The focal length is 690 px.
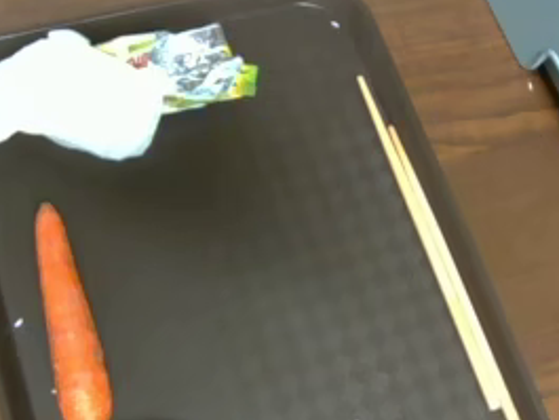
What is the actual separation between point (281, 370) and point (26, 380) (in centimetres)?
14.7

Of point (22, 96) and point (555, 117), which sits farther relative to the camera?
point (555, 117)

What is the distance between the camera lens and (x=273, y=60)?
0.485 metres

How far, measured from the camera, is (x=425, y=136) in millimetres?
474

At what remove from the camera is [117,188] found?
1.417 feet

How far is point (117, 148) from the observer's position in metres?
0.429

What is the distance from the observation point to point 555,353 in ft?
1.448

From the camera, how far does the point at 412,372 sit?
418 millimetres

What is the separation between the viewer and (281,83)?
0.479 metres

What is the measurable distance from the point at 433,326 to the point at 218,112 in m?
0.198

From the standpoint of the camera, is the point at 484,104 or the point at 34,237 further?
the point at 484,104

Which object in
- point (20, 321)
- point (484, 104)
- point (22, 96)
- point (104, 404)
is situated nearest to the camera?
point (104, 404)

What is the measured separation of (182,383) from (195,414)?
0.78 inches

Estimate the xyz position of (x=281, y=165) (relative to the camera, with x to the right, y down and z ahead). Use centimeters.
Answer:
(0.1, -2.8, 45.6)

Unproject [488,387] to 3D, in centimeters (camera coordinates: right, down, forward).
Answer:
(13.0, 11.0, 41.9)

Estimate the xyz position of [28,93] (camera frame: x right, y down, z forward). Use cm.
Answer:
(-15.4, -7.0, 42.4)

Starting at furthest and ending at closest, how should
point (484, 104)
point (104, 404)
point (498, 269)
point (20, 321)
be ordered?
point (484, 104) → point (498, 269) → point (20, 321) → point (104, 404)

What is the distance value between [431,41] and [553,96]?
100 millimetres

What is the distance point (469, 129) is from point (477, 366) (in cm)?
17.0

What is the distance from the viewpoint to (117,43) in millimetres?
448

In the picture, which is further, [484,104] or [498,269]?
[484,104]

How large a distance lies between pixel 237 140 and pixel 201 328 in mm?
128

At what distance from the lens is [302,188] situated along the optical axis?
0.452 meters
